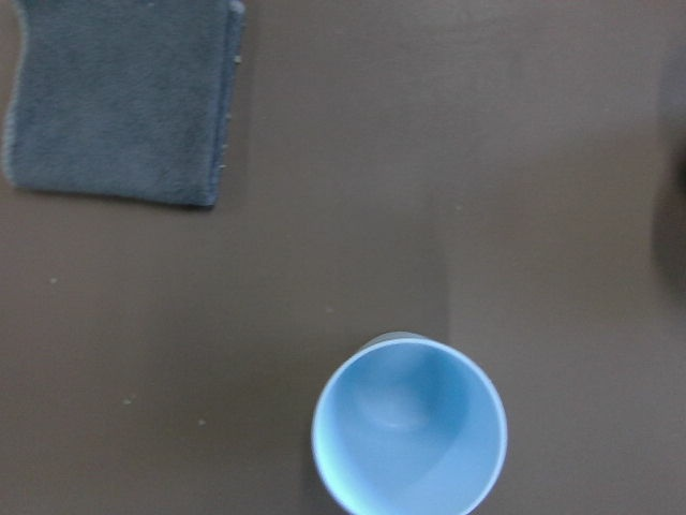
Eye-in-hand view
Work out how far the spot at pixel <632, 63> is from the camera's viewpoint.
271 mm
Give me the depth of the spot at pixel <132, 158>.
283 mm
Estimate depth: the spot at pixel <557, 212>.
274 mm
